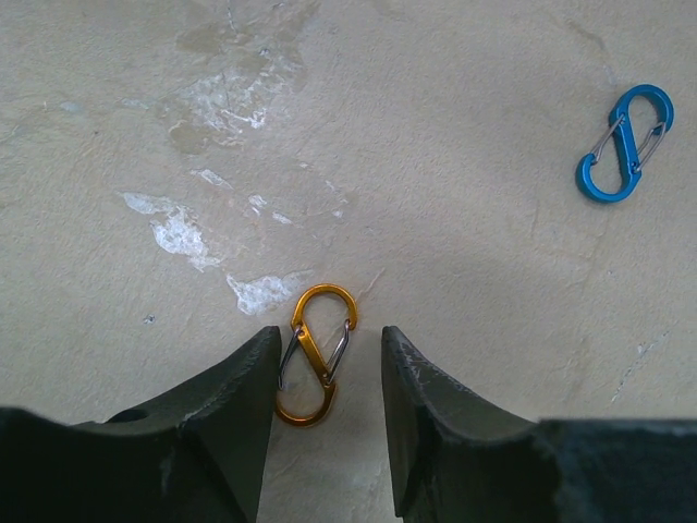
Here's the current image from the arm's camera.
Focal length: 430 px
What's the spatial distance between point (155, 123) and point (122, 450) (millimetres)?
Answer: 138
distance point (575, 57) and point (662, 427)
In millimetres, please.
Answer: 177
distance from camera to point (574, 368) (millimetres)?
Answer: 161
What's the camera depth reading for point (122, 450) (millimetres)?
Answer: 44
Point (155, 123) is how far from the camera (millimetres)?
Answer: 153
